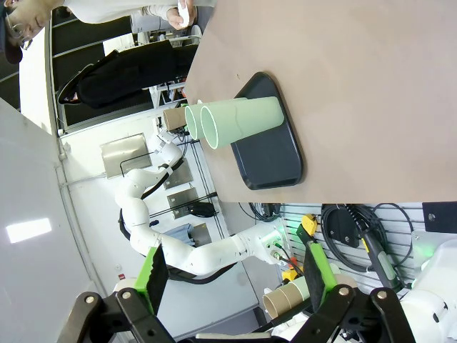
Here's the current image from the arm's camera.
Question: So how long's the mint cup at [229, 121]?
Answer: Around 16.9 centimeters long.

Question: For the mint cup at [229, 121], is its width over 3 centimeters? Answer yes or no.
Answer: Yes.

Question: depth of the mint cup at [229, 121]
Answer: It's roughly 47.2 centimeters from the lens.

